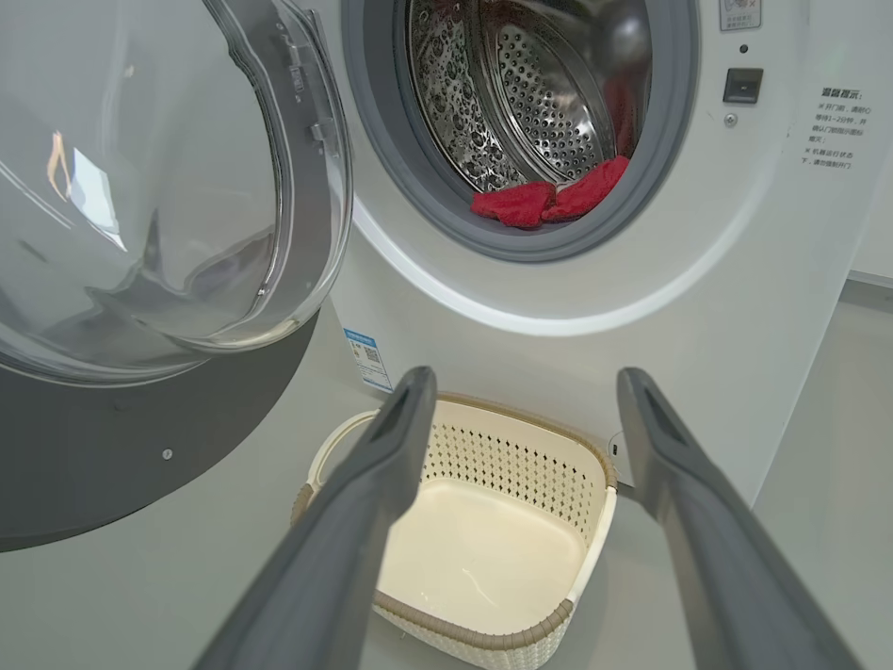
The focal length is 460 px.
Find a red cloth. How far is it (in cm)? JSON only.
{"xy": [518, 204], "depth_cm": 48.1}
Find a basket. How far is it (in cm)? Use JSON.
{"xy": [501, 531], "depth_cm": 52.9}
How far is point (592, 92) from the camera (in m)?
0.641
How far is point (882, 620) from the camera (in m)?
0.429
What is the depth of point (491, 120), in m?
0.680
